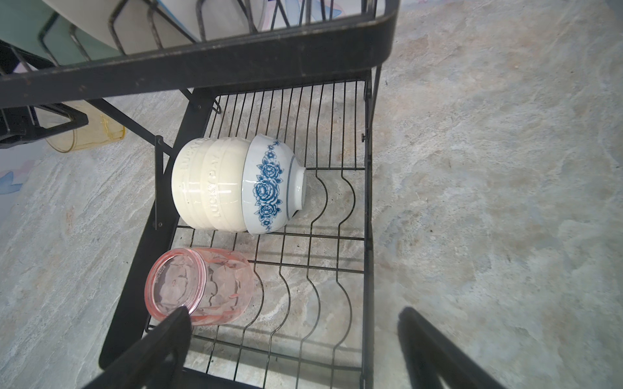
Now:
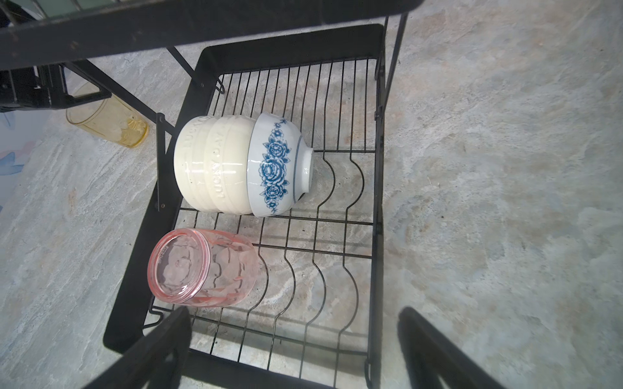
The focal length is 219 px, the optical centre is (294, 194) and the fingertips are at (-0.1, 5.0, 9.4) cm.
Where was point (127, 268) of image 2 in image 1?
[124, 286]
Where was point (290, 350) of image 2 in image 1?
[286, 367]
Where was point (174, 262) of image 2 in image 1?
[171, 281]
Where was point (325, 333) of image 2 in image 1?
[321, 349]
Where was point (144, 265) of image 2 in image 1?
[141, 285]
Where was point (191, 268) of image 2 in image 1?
[188, 287]
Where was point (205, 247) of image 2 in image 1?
[201, 265]
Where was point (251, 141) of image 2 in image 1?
[245, 162]
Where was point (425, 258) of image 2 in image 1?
[416, 272]
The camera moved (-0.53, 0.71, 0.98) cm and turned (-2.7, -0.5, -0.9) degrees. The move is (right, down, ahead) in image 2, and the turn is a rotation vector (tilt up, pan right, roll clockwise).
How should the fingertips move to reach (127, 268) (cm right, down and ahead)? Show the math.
In image 1: (124, 286)
Lens distortion: small
With the camera's turn undone = (124, 286) rotated by (2.7, 0.5, 0.9) degrees = (129, 271)
Shift in y = 271 - 268 = 3 px, too small to triangulate
Depth ≈ 25.7 cm
Right of the camera ≈ -19.7 cm
Down from the camera ≈ 8.1 cm
From the fingertips = (right, down, depth) - fingertips = (-19.7, 8.1, 25.7) - (-0.1, 5.0, 9.4) = (-19.6, 3.1, 16.3) cm
If I closed now, would that point be between the fingertips? no
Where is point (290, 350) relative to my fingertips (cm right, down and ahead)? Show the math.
In image 1: (286, 367)
Lens distortion: small
With the camera's turn undone = (286, 367) rotated by (2.7, 0.5, 0.9) degrees = (286, 351)
Shift in x = 286 - 290 = -4 px, too small to triangulate
Depth ≈ 25.5 cm
Right of the camera ≈ -0.5 cm
Down from the camera ≈ 17.1 cm
From the fingertips = (right, down, depth) - fingertips = (-0.5, 17.1, 25.5) - (-0.1, 5.0, 9.4) = (-0.4, 12.1, 16.1) cm
If I closed now, would that point be between the fingertips? no
